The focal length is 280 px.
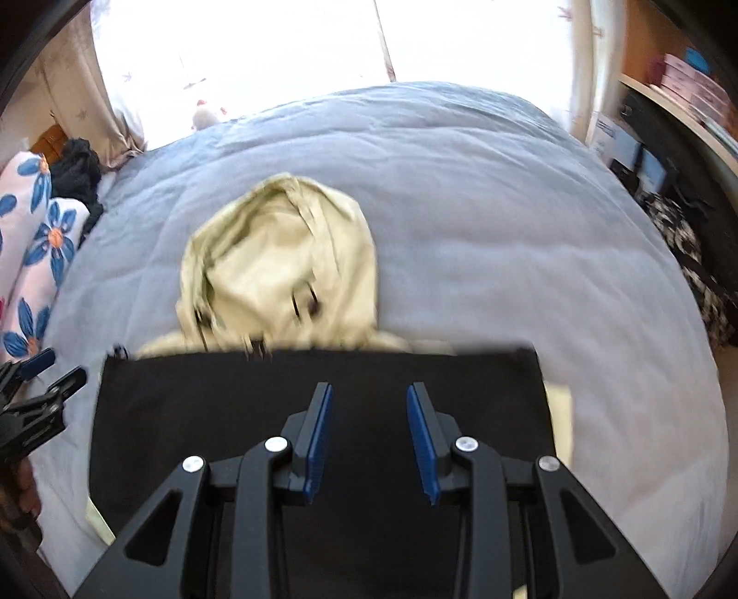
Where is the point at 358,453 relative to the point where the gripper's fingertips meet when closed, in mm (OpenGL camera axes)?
(-10, -73, -79)

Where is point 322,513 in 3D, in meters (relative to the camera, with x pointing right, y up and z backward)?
(-0.039, -0.158, -0.185)

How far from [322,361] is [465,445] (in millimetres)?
192

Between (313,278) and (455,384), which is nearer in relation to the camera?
(455,384)

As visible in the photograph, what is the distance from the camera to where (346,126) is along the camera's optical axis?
523mm

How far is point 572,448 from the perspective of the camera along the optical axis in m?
0.198

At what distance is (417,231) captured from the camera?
342 millimetres

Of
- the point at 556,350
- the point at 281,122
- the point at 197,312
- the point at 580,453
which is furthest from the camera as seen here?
the point at 281,122

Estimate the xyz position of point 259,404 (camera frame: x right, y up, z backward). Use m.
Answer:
(-0.100, -0.080, -0.234)

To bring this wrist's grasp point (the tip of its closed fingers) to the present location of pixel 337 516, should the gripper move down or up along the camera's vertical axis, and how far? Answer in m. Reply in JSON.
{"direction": "down", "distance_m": 0.123}

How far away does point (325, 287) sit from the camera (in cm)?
27.8

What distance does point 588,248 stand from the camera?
1.005 ft

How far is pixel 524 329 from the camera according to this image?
0.866ft

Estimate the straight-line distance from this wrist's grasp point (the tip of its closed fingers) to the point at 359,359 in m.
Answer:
0.121

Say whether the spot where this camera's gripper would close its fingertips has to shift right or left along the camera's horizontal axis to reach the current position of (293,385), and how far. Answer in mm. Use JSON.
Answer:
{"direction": "left", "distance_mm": 70}

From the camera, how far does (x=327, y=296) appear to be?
0.275 metres

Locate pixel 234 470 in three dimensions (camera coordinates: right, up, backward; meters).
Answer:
(-0.040, -0.045, -0.068)

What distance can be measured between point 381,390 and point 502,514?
18.8 cm

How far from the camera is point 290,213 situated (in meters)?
0.359

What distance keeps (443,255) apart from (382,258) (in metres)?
0.073

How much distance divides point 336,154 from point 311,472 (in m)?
0.509

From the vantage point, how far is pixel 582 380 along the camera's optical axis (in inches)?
8.97

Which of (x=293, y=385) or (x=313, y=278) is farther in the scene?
(x=313, y=278)

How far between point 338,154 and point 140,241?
44.5cm

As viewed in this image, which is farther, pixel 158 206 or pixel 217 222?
pixel 158 206

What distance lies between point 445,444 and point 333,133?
610 mm

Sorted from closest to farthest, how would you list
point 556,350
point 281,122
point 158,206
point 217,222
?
point 556,350, point 217,222, point 158,206, point 281,122
